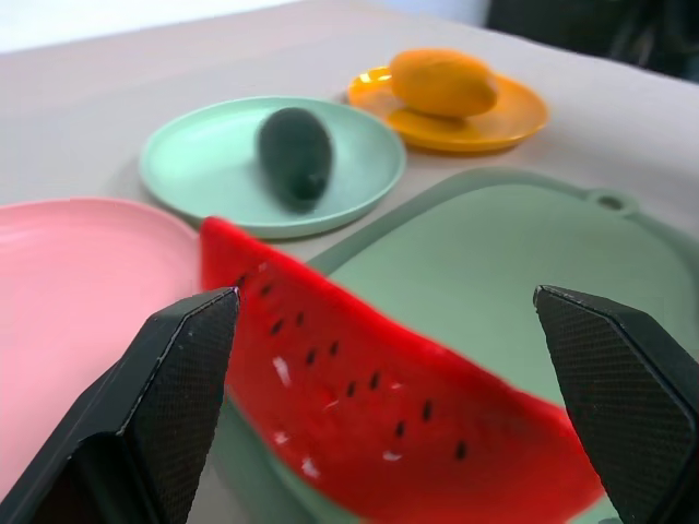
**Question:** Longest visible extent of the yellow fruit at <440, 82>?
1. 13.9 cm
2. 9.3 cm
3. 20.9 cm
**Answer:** 2

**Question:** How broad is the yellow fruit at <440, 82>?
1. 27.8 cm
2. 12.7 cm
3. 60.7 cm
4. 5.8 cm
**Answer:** 4

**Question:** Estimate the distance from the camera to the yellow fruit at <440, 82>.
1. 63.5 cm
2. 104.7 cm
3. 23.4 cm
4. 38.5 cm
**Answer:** 4

